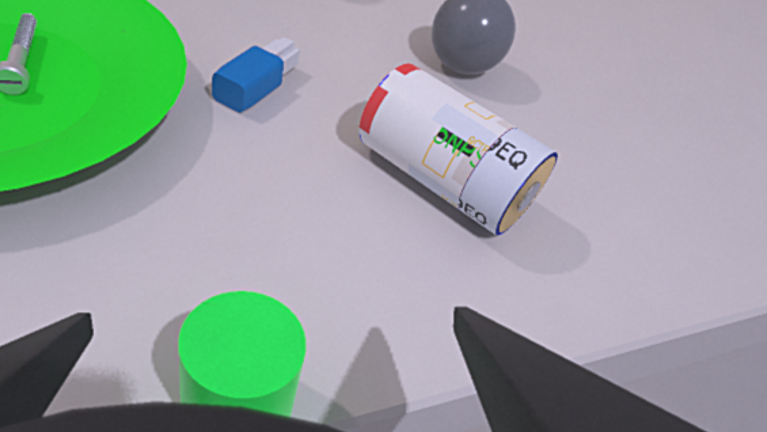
<question>Which way, and how far, should the hand shift sideways to be centered on the battery, in meters? Round it. Reply in plain English.</question>
<answer>The horizontal offset in the image from the tool tip to the battery is 0.05 m to the right.</answer>
<question>What forward advance puts the fingertips level with the ball, in meters? Round it. Reply in plain English.</question>
<answer>The forward offset of the ball from the gripper's fingertips along the approach axis is 0.14 m.</answer>
<question>Hey, is the hand aimed at the ball to within about 0.04 m?</question>
<answer>No.</answer>
<question>what correction lines the end effector up with the bolt? horizontal and vertical
(Unit: meters) Round it. Reply in plain English.</question>
<answer>You point straight at the bolt after moving 0.09 m to the left and 0.05 m up.</answer>
